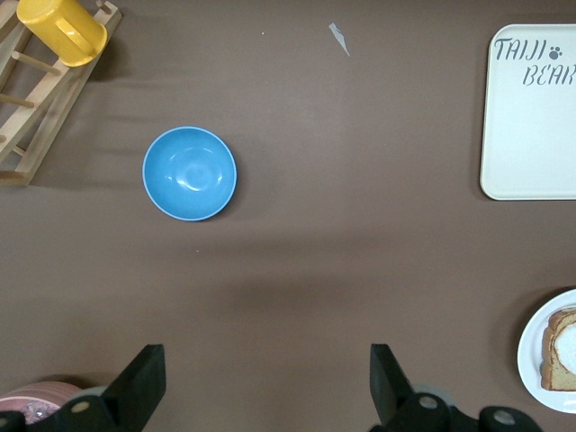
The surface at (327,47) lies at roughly 21 in from the camera.
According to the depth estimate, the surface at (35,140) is 21 in from the camera.
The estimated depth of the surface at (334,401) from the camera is 24 in.
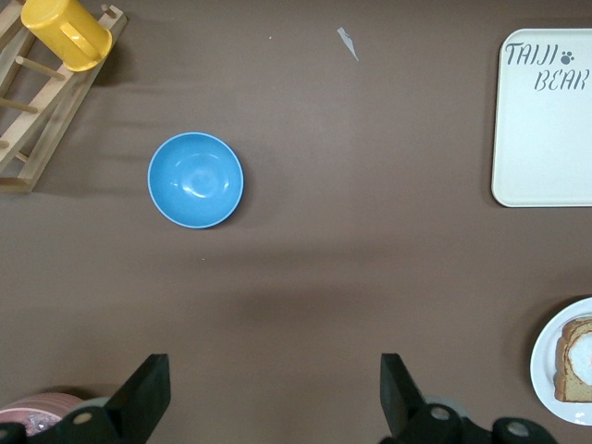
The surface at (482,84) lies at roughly 22 in from the camera.
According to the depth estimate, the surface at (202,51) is 21 in from the camera.
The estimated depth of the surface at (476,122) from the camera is 22 in.
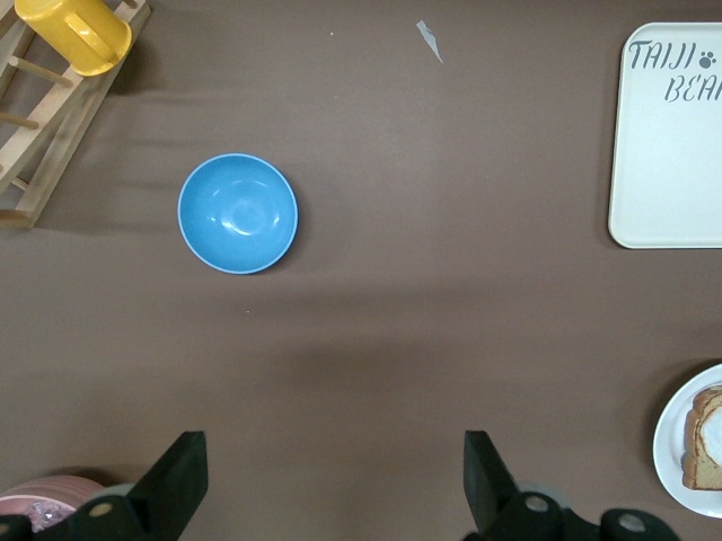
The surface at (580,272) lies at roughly 22 in from the camera.
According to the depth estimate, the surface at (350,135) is 21 in from the camera.
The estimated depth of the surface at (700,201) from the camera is 22 in.
